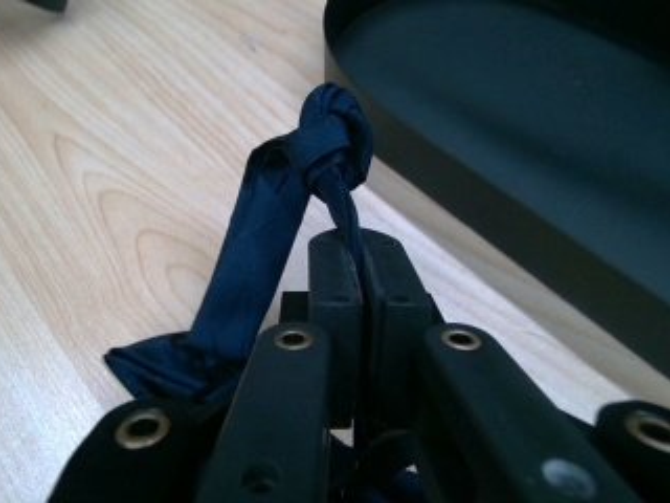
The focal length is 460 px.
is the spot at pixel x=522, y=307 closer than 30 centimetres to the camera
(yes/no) yes
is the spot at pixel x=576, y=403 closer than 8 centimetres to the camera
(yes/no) no
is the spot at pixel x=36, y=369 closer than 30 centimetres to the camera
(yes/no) yes
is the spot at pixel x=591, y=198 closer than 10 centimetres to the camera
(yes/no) no
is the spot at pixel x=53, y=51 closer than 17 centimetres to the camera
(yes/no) no
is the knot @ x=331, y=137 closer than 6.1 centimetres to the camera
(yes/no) no
